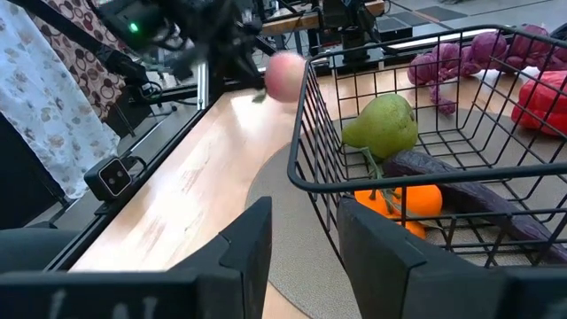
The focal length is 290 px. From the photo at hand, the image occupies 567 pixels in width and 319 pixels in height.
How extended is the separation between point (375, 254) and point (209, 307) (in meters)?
0.050

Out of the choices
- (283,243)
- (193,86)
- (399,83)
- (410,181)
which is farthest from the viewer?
(193,86)

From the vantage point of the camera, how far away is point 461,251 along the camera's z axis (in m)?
0.231

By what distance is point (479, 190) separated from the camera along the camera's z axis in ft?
0.784

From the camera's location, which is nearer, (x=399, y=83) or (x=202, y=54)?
(x=202, y=54)

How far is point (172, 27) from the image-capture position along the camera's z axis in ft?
1.347

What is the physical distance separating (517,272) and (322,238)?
0.254 metres

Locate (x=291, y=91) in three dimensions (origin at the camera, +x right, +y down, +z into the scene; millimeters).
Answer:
(16, -112, 472)

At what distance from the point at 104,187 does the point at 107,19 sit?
8.77 inches

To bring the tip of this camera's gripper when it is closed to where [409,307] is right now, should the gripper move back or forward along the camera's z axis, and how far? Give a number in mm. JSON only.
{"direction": "back", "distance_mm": 51}

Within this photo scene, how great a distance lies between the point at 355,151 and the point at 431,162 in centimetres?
11.7

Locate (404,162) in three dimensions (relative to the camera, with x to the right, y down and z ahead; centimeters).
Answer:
(12.6, 0.4, 29.2)

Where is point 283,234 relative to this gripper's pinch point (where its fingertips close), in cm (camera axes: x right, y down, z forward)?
(-0.9, 6.1, 18.9)

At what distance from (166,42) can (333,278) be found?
0.388 meters

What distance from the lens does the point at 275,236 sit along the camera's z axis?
29.8cm

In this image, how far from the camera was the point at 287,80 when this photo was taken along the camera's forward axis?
464mm

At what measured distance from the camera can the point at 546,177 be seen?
282 millimetres

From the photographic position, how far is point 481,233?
242mm

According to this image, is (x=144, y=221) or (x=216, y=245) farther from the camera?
(x=144, y=221)

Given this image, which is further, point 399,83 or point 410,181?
point 399,83

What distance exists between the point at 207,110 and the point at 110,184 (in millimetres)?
341

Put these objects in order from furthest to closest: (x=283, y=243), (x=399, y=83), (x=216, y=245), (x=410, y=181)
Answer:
(x=399, y=83), (x=283, y=243), (x=410, y=181), (x=216, y=245)

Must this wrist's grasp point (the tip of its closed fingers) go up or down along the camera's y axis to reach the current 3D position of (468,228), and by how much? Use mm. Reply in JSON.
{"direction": "down", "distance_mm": 43}

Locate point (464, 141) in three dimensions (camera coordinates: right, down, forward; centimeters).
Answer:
(23.6, -2.3, 36.2)

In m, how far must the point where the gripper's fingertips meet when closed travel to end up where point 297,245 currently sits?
0.185

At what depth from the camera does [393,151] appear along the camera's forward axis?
336mm

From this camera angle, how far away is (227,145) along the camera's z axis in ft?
1.645
